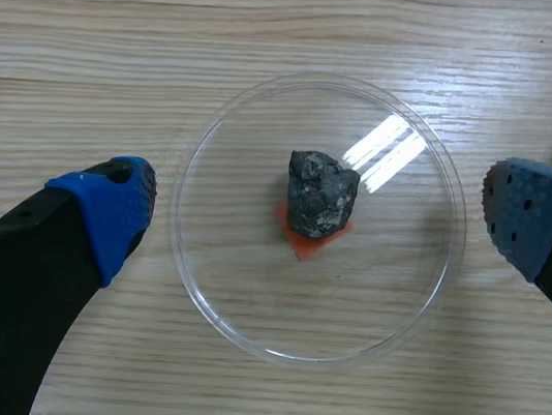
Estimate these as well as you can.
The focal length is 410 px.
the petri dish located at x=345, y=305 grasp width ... 9.8 centimeters
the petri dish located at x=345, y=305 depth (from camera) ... 13.3 centimeters
